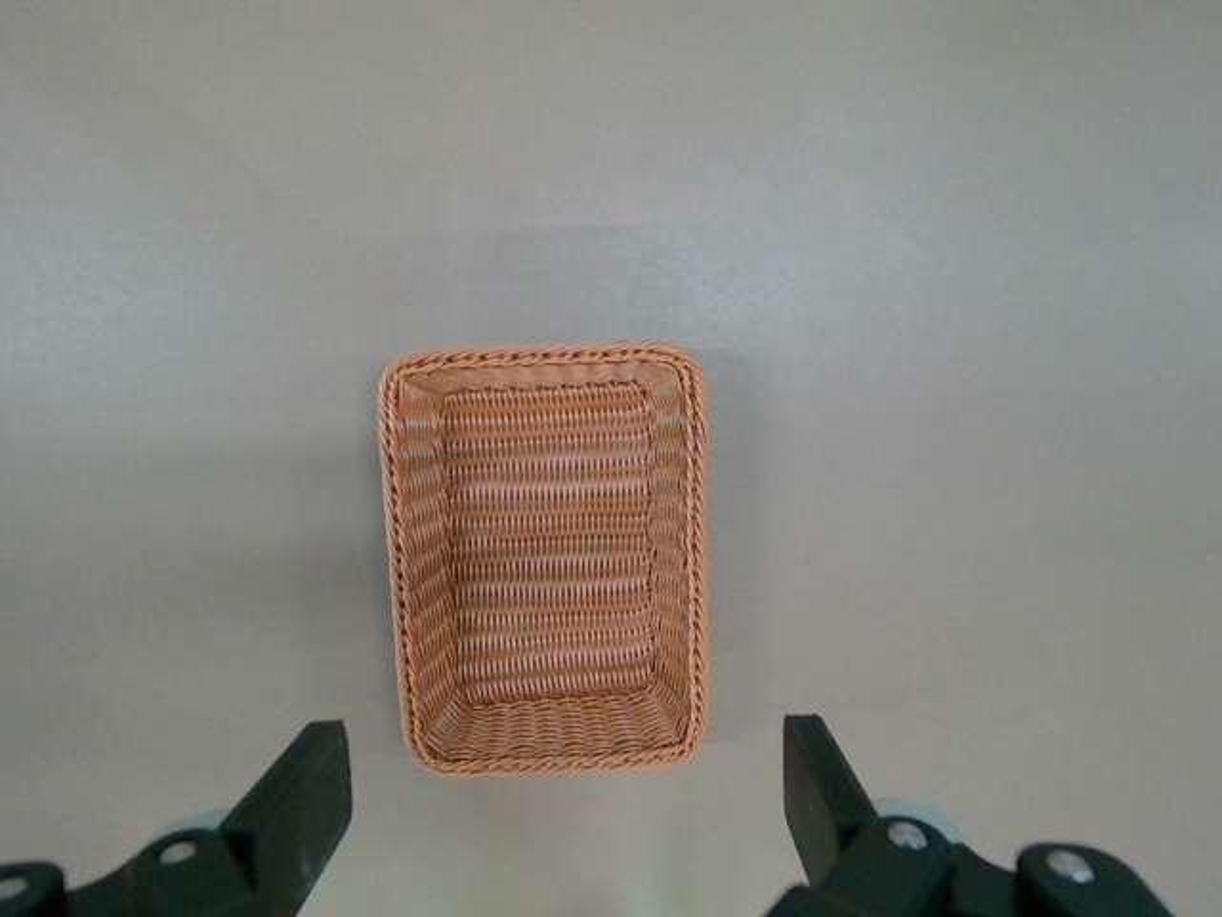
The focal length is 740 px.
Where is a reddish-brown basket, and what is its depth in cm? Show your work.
Pixel: (545, 467)
Edge pixels: (539, 346), (557, 769)
Apparent size = sqrt((557 - 539)^2 + (769 - 346)^2) = 423 px
Physical size: about 34.0 cm
Depth = focal length * physical size / apparent size = 740 * 34.0 / 423 = 59.5 cm
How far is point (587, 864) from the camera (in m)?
0.671
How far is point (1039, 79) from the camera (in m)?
0.577
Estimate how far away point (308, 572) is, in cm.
62.9
